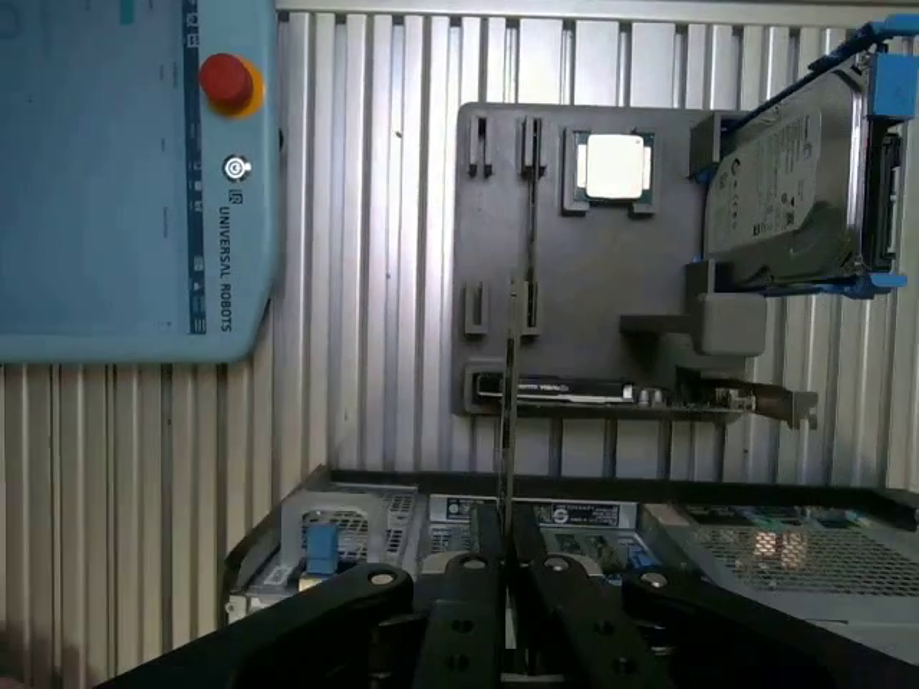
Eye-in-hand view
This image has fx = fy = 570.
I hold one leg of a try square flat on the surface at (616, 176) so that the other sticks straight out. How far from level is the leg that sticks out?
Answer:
89°
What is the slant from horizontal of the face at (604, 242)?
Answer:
1°
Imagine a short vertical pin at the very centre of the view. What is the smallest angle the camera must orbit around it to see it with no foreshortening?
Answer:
89°
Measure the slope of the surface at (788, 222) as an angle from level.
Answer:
88°
